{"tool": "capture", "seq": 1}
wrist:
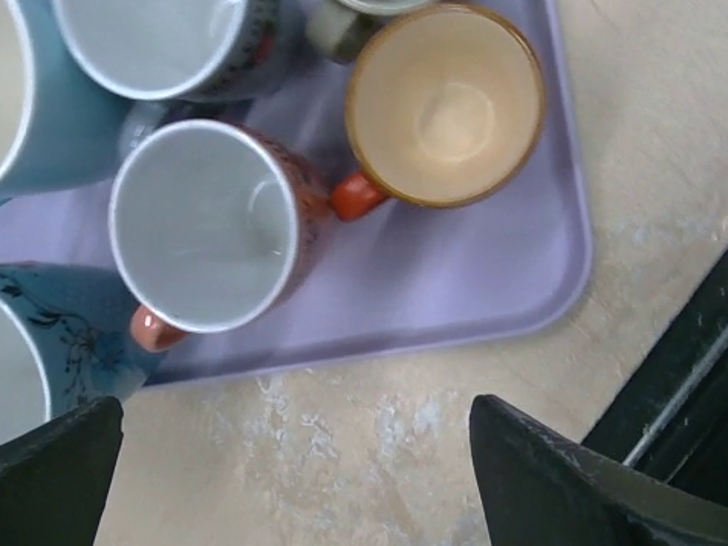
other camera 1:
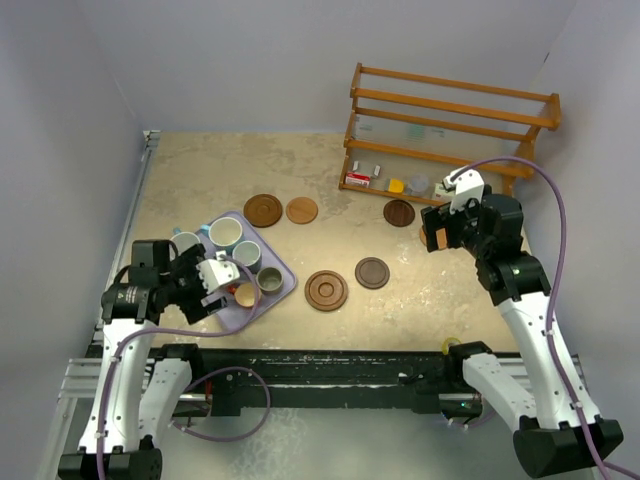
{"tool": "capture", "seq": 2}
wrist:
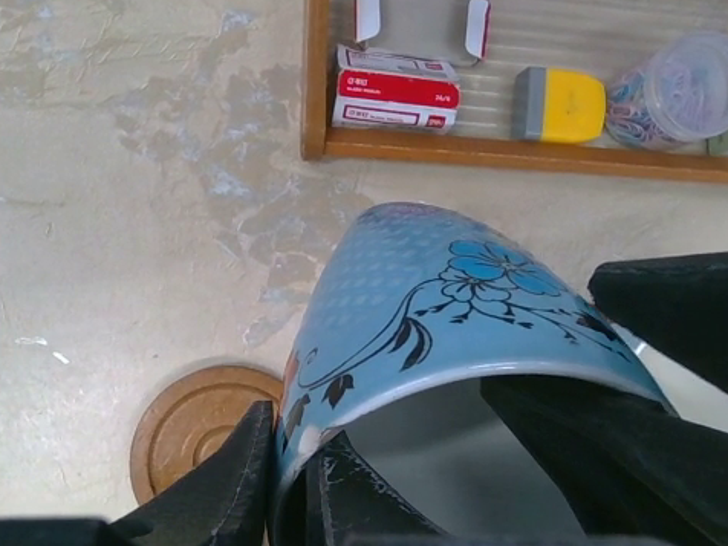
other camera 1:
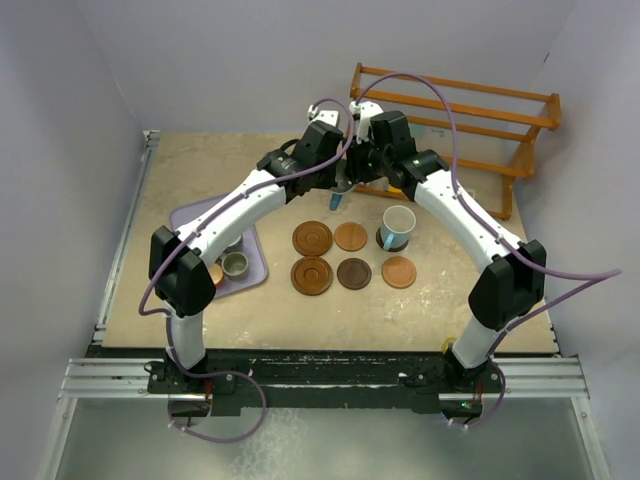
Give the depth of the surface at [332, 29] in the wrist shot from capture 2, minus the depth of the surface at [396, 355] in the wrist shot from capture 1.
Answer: 87 mm
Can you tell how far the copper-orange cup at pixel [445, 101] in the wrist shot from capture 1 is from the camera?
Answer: 250 mm
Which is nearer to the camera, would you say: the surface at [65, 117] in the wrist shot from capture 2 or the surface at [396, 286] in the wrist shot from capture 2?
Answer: the surface at [396, 286] in the wrist shot from capture 2
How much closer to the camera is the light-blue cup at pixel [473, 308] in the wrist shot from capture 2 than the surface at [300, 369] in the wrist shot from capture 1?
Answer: 180 mm
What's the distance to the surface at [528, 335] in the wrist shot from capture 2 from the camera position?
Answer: 100 mm
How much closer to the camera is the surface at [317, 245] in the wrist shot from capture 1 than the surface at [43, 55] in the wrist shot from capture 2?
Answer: 134 mm
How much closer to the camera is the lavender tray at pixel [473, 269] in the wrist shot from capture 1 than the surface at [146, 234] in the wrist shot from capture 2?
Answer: 83 mm
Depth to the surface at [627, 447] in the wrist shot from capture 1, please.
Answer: 275 mm
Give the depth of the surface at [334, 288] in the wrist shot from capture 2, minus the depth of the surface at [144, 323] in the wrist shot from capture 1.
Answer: -78 mm
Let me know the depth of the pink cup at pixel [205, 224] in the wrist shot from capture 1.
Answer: 237 mm
